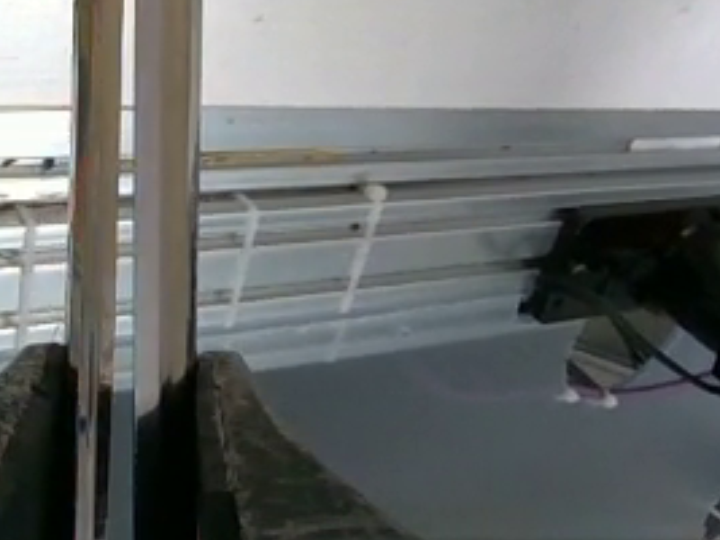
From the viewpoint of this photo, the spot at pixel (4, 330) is 41.4 cm away.
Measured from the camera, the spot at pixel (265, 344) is 50.6 cm away.
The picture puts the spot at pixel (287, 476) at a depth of 9.4 cm.
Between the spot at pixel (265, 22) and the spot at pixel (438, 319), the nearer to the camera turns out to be the spot at pixel (265, 22).
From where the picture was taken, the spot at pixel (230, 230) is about 45.3 cm away.
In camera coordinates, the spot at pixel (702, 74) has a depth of 57.4 cm.
